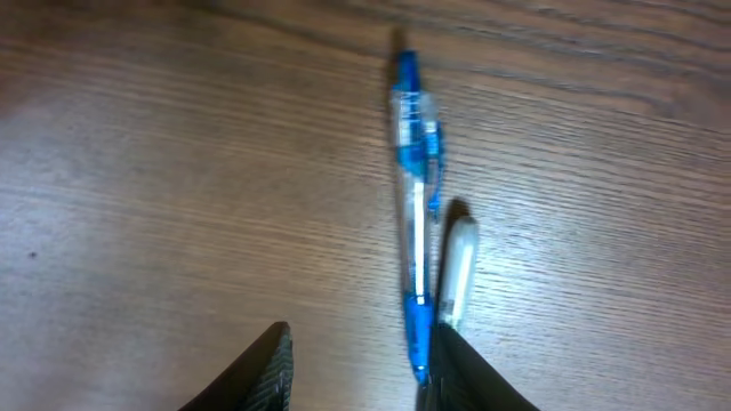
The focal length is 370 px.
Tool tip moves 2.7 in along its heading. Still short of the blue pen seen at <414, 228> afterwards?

no

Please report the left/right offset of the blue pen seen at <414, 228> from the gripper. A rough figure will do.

0.02 m right

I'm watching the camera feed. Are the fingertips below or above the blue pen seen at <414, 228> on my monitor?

below

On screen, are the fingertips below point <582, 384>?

no

